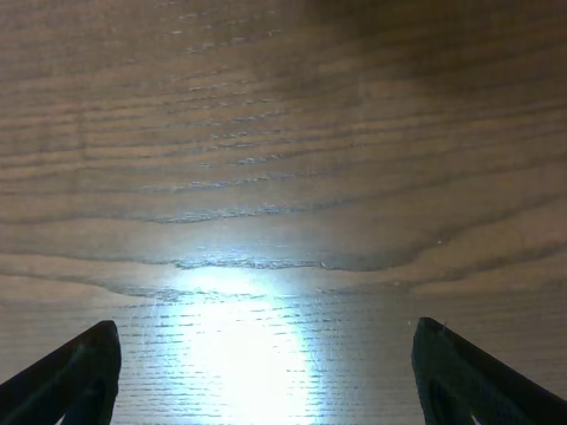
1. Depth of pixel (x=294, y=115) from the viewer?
18.8 centimetres
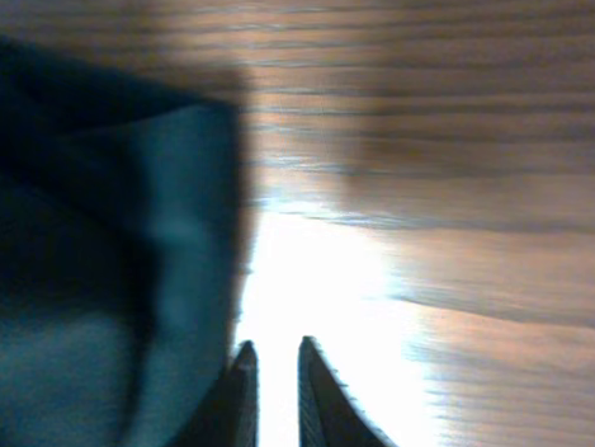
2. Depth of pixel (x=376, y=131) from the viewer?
13.0 centimetres
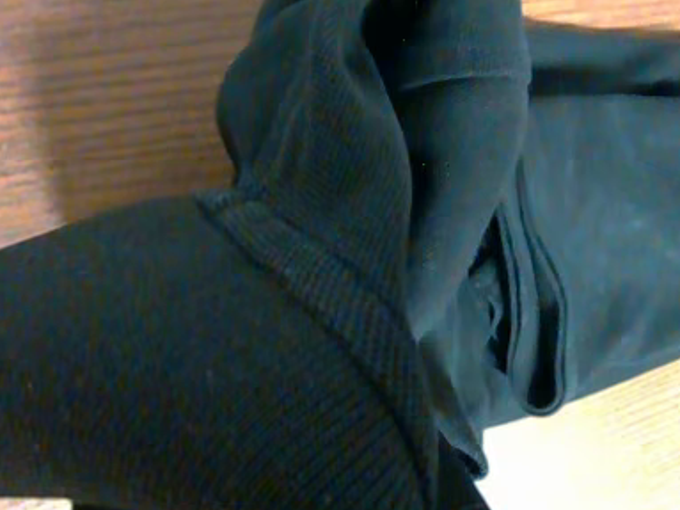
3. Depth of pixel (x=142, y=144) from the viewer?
23.0 centimetres
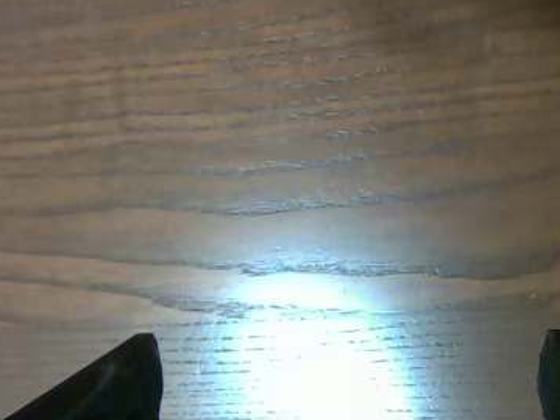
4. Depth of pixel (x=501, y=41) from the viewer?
17.1 centimetres
